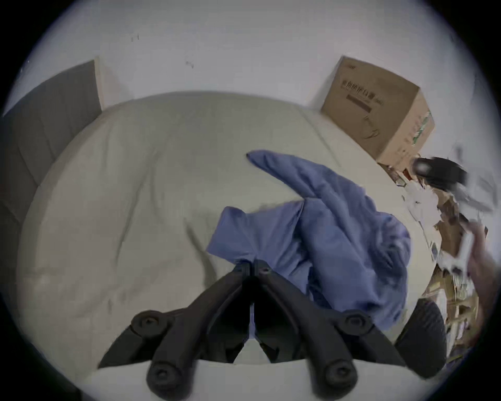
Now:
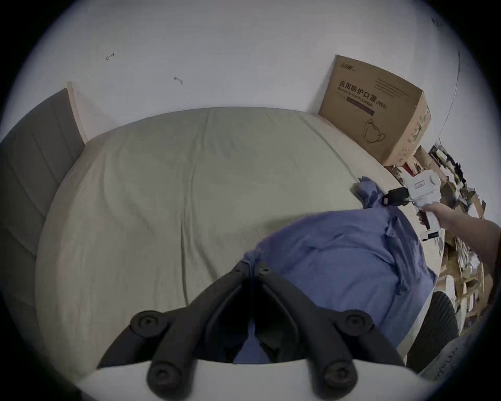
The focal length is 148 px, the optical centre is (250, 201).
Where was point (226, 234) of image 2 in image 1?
[187, 162]
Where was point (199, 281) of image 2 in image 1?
[151, 188]
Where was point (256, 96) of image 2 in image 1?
[259, 86]
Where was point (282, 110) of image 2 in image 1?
[282, 101]
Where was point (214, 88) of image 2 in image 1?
[221, 75]
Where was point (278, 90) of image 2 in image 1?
[281, 84]
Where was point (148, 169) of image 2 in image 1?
[149, 124]
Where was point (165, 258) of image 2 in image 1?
[136, 172]
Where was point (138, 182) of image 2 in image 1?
[138, 131]
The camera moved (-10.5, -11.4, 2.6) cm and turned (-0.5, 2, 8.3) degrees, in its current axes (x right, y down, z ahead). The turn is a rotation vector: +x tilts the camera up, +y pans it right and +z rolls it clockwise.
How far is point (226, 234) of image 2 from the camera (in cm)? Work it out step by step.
Same point in image 1: (187, 162)
Lens distortion: too large to triangulate
Depth by eye ~ 24.2 cm
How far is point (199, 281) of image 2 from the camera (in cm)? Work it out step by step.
Same point in image 1: (151, 188)
Lens distortion: too large to triangulate
Depth by eye ~ 18.7 cm
